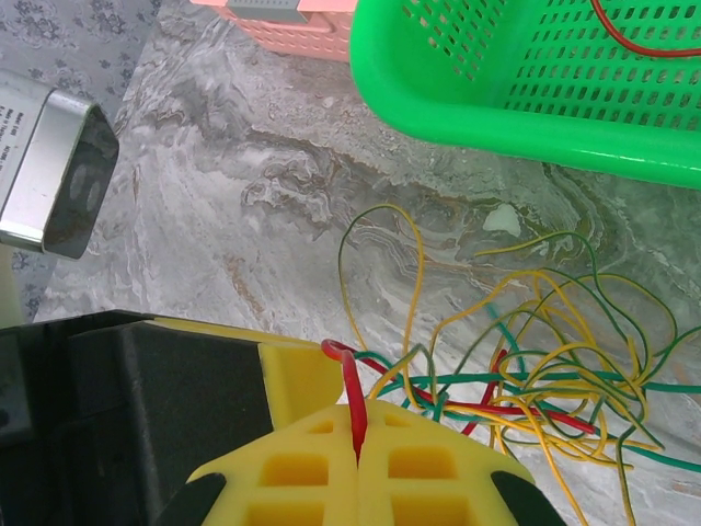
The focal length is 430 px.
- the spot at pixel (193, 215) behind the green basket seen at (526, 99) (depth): 15.6 cm.
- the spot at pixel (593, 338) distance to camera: 20.5 cm.
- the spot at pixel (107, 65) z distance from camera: 59.0 cm.
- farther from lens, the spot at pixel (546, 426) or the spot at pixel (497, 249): The spot at pixel (497, 249).
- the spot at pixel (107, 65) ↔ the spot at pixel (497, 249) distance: 61.0 cm.
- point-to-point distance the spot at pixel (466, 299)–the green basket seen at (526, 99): 12.2 cm.
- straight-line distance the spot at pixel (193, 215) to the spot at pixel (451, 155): 25.2 cm.
